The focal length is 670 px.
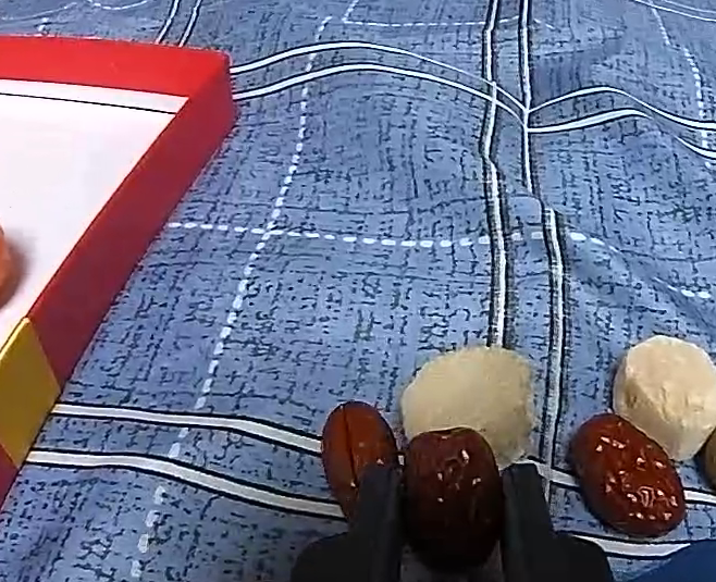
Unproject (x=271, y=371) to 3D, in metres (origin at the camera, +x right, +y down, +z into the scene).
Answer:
(-0.021, 0.019, 0.162)

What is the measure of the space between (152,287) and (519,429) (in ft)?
0.363

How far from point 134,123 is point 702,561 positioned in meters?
0.228

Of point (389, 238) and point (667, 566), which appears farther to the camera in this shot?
point (389, 238)

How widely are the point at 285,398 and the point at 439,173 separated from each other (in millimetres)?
87

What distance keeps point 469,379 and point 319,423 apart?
3.8cm

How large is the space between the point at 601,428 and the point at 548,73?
16.1 cm

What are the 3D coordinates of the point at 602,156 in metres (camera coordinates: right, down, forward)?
(0.080, -0.046, 0.210)

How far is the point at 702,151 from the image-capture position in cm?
21.3

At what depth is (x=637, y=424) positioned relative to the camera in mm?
140

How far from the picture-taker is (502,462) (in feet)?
0.418

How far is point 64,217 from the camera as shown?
20.2 centimetres

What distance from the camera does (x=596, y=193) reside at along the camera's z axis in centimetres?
19.8

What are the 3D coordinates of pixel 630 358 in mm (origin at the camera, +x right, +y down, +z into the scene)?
(63, 16, 146)

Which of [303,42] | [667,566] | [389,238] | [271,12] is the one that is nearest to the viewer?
[667,566]

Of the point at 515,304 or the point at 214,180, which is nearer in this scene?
the point at 515,304

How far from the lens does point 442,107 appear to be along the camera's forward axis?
22.3cm

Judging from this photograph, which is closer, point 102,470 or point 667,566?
point 667,566

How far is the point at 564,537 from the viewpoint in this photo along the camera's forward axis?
0.301 feet

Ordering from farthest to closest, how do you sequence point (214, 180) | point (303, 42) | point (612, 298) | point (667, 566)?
point (303, 42) → point (214, 180) → point (612, 298) → point (667, 566)

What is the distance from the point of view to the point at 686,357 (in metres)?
0.146

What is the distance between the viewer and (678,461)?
5.40 inches

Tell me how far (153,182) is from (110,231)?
0.084ft
